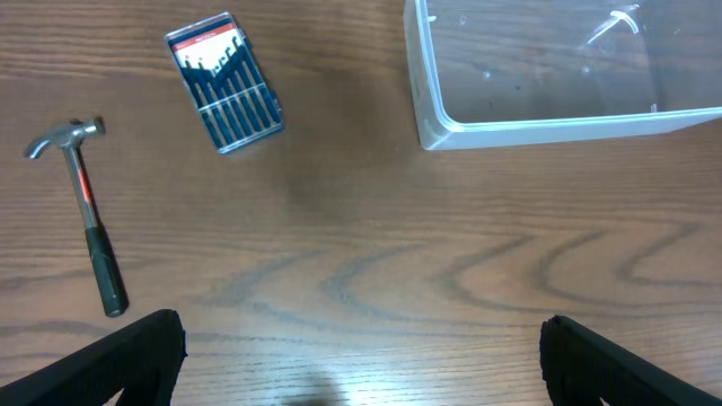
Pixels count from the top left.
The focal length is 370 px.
* **width across the blue drill-bit case at (231, 94) (cm):** 7.1
* **the dark rounded handle at (114, 297) camera depth (cm):** 31.9
* **measured distance the dark rounded handle at (114, 297) to the hammer at (65, 135) (cm):** 15.8
